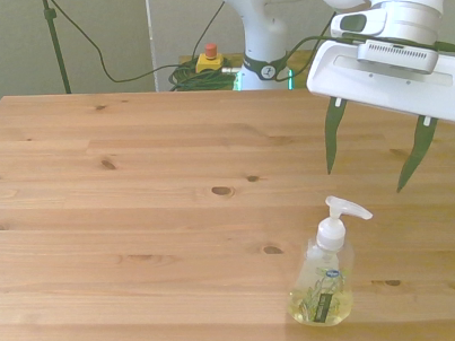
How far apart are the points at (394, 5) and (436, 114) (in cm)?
13.9
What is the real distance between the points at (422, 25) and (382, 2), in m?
0.06
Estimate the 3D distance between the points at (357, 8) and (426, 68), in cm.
13.3
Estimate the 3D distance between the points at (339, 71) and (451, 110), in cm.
13.5
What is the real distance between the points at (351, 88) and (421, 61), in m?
0.09
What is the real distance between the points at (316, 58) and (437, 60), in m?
0.14
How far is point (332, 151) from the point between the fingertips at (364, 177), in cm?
5.1
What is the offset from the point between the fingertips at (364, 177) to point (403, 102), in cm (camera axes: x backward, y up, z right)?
2.4, 9.5, 3.9
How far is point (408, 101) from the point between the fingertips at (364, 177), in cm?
10.8
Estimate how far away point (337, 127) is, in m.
0.57
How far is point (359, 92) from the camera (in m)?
0.56
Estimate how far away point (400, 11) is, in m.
0.53
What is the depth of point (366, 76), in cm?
55.5
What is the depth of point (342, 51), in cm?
56.8
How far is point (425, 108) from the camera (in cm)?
52.8
